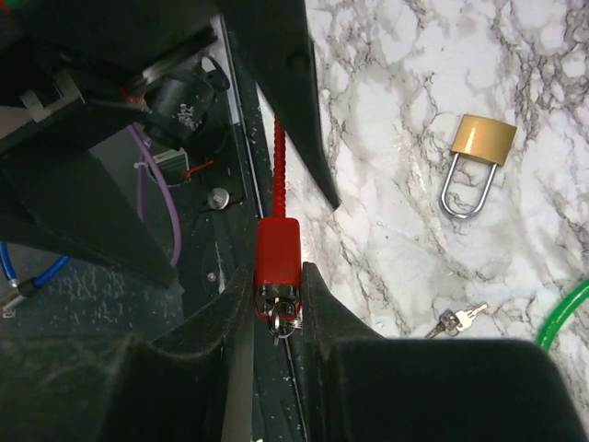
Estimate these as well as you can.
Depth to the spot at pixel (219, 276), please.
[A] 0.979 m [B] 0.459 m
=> [B] 0.459 m
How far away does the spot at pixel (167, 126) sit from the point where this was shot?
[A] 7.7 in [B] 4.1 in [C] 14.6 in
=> [C] 14.6 in
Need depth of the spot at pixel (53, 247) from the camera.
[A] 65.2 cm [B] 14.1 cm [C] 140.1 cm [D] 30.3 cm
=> [B] 14.1 cm
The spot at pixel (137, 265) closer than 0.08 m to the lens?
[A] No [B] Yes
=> [A] No
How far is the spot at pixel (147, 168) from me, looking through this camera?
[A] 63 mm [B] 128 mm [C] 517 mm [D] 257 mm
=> [C] 517 mm
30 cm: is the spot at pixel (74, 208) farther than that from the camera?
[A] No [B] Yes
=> [A] No
